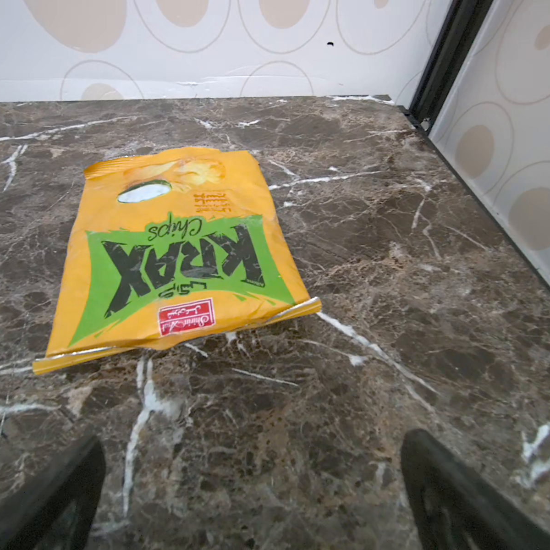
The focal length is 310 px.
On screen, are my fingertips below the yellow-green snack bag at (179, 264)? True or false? True.
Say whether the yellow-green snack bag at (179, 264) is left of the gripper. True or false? true
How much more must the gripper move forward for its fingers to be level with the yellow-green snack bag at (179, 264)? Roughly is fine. 0.12 m more.
